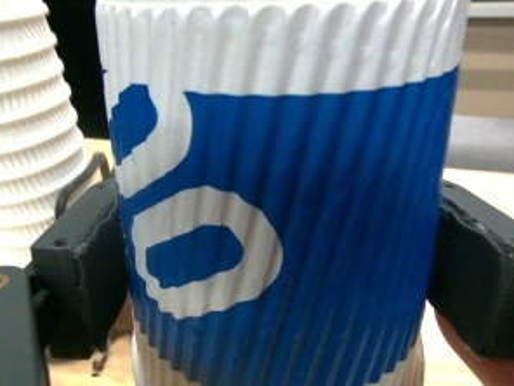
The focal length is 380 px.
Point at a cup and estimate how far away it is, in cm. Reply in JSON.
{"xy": [280, 195], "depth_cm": 5.2}
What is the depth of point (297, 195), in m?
0.052
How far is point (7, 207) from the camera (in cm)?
21.6
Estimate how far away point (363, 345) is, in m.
0.064
